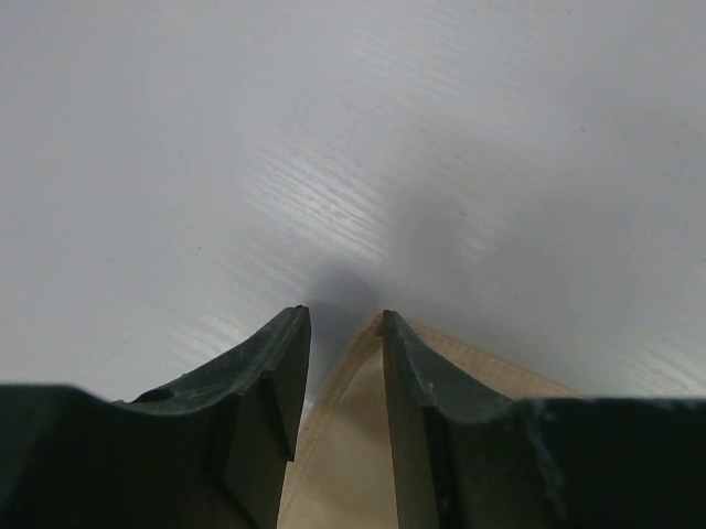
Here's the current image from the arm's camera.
Input: What's the straight distance from the spot at pixel column 247, row 509 over to the spot at pixel column 680, row 189?
1) 0.158 m 2) 0.031 m 3) 0.091 m 4) 0.053 m
Output: 1) 0.158 m
Input: What's the camera's distance to the spot at pixel column 217, row 227?
1) 0.163 m 2) 0.304 m 3) 0.568 m
Output: 1) 0.163 m
Input: Guess how far the spot at pixel column 519, row 513 is from the lens.
1) 0.014 m 2) 0.028 m
Output: 2) 0.028 m
Input: how far is the spot at pixel column 217, row 227 from the spot at pixel column 103, row 234 in real life
1) 0.079 m 2) 0.048 m
Output: 2) 0.048 m
Input: Determine whether the spot at pixel column 103, row 234 is positioned at a distance of less than 0.4 m from the camera.
1) Yes 2) No
Output: 1) Yes
Input: how much further back is the spot at pixel column 661, row 127 compared to the spot at pixel column 427, row 484
1) 0.082 m 2) 0.546 m 3) 0.290 m 4) 0.154 m
Output: 1) 0.082 m
Input: In this picture, how far from the camera is the spot at pixel column 247, row 509?
1) 0.166 m 2) 0.076 m
Output: 2) 0.076 m
